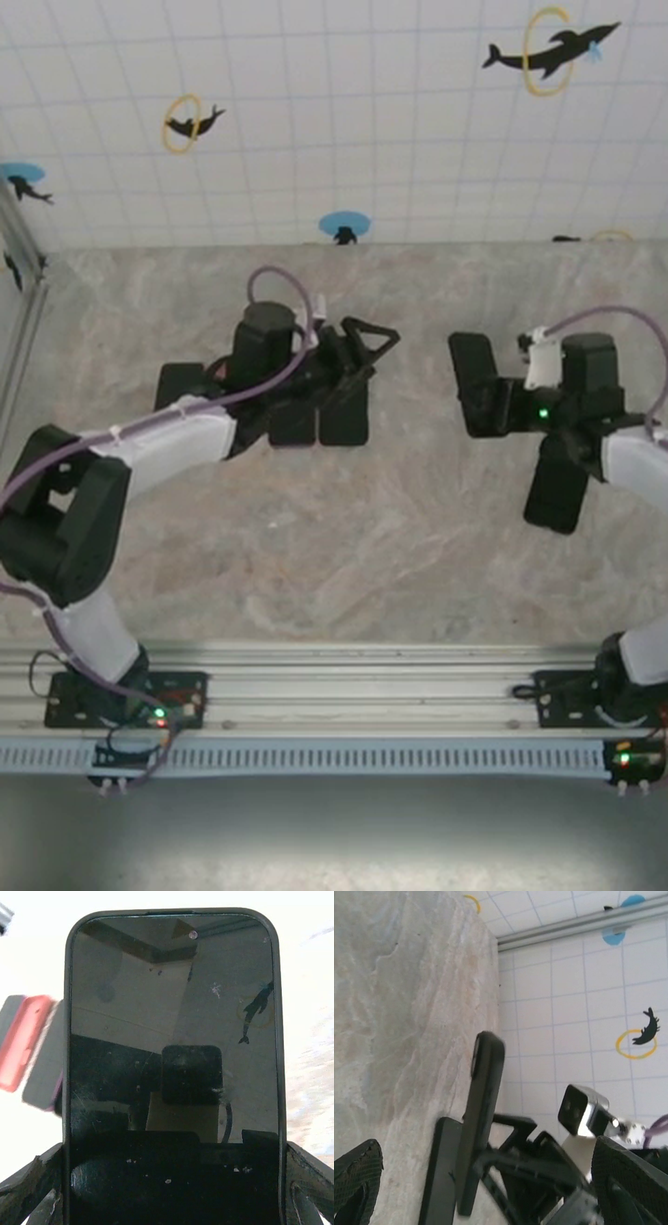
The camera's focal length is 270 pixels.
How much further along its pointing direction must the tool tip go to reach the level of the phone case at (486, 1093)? About 0.093 meters.
